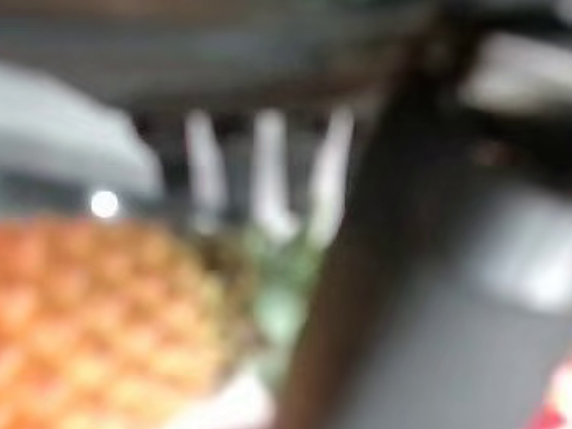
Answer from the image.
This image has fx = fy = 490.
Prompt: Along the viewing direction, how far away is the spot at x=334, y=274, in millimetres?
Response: 67 millimetres

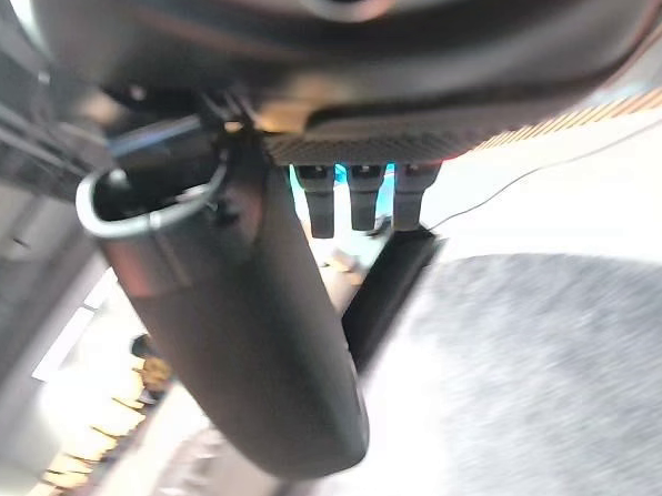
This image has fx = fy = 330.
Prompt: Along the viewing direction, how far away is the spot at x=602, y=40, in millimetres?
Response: 45 millimetres

